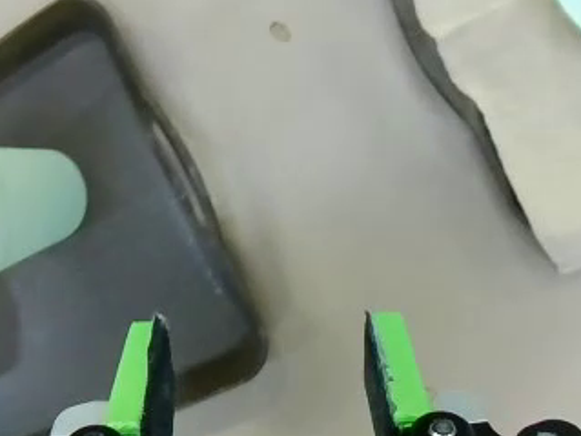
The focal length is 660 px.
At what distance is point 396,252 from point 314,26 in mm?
157

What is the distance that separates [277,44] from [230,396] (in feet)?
0.815

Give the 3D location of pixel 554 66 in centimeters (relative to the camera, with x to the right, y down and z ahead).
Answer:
(16.3, -9.2, 37.9)

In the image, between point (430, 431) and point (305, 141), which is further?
point (305, 141)

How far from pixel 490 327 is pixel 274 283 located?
0.149 metres

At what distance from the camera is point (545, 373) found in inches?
16.66

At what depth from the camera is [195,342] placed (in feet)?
1.506

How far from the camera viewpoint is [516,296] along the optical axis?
41.9cm

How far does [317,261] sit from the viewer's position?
0.439 metres

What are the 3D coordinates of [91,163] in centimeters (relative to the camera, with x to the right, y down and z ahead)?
(-14.0, -3.7, 45.2)

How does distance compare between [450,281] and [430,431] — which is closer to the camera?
[430,431]

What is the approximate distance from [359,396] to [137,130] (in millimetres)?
239

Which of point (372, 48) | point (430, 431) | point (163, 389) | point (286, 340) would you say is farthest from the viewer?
point (286, 340)

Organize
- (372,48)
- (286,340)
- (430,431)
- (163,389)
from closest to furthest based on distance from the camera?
(430,431) → (163,389) → (372,48) → (286,340)

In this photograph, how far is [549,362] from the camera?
1.384 feet

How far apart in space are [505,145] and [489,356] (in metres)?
0.145

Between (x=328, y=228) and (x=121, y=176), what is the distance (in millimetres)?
148

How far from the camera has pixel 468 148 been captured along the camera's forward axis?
410mm

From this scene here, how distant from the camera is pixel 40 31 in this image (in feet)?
1.409

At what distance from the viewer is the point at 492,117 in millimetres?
383

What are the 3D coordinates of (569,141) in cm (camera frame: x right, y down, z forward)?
(17.1, -4.5, 37.9)

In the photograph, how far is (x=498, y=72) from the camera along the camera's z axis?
1.255ft
